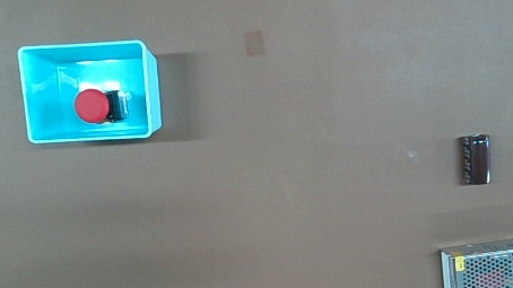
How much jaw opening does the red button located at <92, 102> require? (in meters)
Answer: Around 0.038 m.
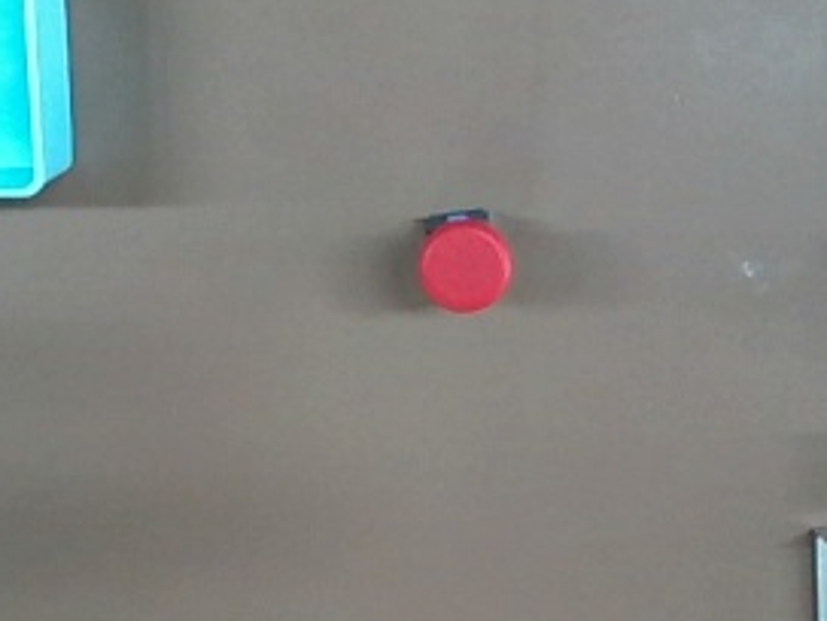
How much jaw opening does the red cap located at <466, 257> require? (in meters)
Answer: Around 0.038 m.
